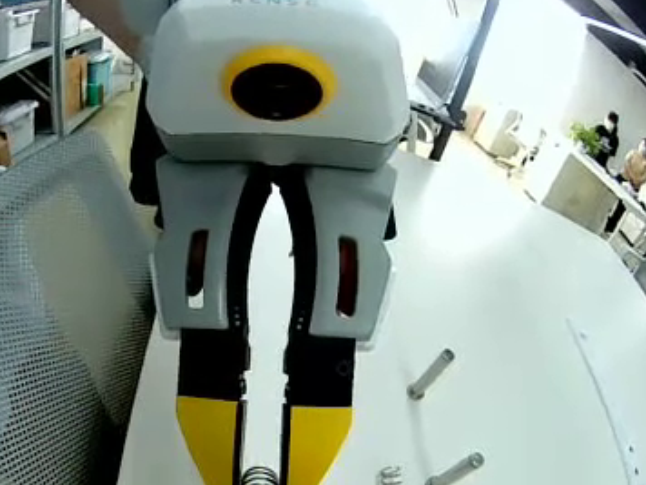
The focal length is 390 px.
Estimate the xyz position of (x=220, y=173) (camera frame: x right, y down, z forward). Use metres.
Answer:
(-0.035, -0.025, 0.130)

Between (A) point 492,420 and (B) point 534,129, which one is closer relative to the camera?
(A) point 492,420

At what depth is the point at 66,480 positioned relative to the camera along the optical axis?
0.175 metres

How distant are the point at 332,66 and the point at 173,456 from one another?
0.803 ft

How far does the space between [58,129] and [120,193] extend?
6.753ft

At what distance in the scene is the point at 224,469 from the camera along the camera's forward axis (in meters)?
0.106

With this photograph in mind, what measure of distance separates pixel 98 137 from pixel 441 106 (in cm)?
87.0

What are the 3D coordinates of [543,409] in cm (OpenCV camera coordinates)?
(26.1, 17.0, 35.9)

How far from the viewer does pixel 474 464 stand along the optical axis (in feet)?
0.708

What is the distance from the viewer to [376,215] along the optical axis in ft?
0.436

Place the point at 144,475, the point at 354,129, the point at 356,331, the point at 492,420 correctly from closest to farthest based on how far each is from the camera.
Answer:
1. the point at 354,129
2. the point at 356,331
3. the point at 144,475
4. the point at 492,420

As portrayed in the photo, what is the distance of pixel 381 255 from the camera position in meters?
0.130

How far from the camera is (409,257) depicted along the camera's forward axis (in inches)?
19.51

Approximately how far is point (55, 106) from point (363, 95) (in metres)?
2.307

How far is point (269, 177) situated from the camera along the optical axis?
0.142 metres

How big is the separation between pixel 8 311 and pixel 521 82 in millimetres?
5261

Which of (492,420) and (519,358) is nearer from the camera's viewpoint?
(492,420)

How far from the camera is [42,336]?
0.669ft

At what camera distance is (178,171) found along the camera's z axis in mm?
129

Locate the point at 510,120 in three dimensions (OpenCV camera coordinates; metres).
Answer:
(2.277, -1.527, 4.101)

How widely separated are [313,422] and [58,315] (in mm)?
216

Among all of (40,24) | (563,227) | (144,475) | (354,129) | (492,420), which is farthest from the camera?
(40,24)

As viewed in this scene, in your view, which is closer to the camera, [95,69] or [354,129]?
[354,129]
